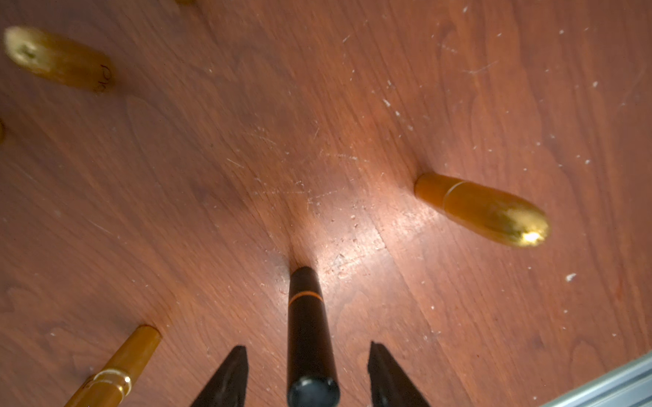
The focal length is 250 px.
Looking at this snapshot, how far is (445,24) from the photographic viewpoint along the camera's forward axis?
13.9 cm

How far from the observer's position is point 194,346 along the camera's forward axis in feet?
0.550

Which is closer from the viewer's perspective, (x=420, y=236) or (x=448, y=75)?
(x=448, y=75)

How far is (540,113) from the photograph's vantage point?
157mm

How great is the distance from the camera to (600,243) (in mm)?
184

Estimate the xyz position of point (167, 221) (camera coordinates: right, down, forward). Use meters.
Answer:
(-0.097, 0.010, 0.145)

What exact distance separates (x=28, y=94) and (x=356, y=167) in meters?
0.178

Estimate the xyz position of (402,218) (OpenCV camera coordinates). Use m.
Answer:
(0.048, 0.010, 0.162)

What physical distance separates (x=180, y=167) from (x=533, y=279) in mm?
247

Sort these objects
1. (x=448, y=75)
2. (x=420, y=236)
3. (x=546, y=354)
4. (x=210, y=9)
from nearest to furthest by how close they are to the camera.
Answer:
(x=210, y=9) < (x=448, y=75) < (x=420, y=236) < (x=546, y=354)

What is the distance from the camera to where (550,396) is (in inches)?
8.50

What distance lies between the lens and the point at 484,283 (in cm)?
18.1

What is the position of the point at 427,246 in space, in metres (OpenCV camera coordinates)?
(0.067, 0.027, 0.169)

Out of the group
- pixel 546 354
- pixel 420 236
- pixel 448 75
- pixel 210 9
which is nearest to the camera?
pixel 210 9

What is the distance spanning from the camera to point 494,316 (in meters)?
0.189

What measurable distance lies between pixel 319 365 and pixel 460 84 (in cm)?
15.3

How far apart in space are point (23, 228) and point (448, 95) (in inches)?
10.25

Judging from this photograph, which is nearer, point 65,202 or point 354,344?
point 65,202

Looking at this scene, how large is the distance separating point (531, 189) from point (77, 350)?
0.323m

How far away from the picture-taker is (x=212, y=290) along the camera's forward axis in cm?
15.9

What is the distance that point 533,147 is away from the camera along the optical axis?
16.1 cm

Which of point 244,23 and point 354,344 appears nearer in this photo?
point 244,23

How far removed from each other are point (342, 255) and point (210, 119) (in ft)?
0.360
